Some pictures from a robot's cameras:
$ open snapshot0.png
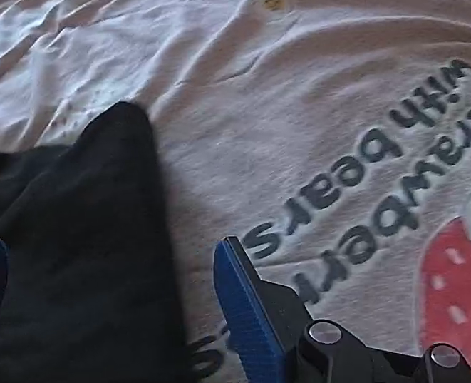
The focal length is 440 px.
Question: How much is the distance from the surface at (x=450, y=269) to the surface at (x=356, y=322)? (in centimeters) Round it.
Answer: 5 cm

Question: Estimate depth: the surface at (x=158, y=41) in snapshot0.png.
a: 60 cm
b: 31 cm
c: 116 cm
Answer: b: 31 cm

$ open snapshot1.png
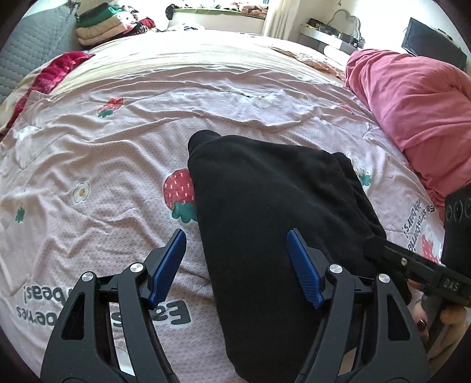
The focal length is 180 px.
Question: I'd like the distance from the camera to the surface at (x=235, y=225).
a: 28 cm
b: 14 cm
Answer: b: 14 cm

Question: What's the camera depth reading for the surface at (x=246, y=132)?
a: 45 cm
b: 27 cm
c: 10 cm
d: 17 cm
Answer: b: 27 cm

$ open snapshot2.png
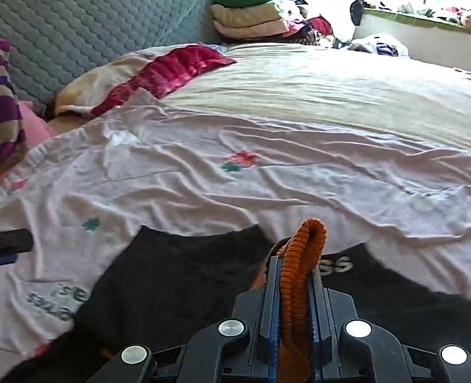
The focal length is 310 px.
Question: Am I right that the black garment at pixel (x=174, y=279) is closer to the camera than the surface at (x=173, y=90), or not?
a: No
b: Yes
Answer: b: Yes

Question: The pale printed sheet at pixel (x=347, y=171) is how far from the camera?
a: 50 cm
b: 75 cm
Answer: a: 50 cm

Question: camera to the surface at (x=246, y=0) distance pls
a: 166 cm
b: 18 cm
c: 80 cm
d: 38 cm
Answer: a: 166 cm

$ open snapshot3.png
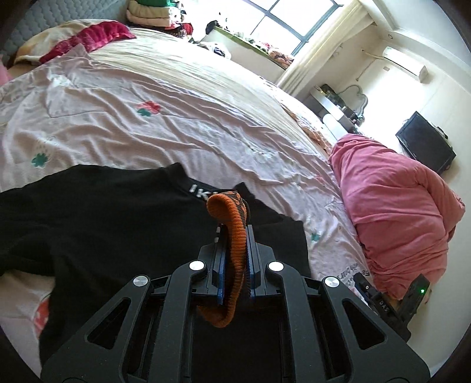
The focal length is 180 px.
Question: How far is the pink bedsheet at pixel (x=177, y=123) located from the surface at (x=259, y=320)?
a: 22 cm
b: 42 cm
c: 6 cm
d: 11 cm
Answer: b: 42 cm

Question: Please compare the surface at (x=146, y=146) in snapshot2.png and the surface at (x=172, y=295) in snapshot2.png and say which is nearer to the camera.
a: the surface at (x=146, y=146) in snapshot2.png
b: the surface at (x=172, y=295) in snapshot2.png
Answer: b: the surface at (x=172, y=295) in snapshot2.png

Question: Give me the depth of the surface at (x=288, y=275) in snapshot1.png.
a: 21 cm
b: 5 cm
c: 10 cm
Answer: c: 10 cm

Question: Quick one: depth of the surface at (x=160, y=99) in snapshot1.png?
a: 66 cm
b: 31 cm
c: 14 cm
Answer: b: 31 cm

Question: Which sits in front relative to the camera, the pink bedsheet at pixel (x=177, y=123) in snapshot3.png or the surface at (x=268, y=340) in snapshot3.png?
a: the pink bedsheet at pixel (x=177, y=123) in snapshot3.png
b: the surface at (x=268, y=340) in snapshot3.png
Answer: b: the surface at (x=268, y=340) in snapshot3.png

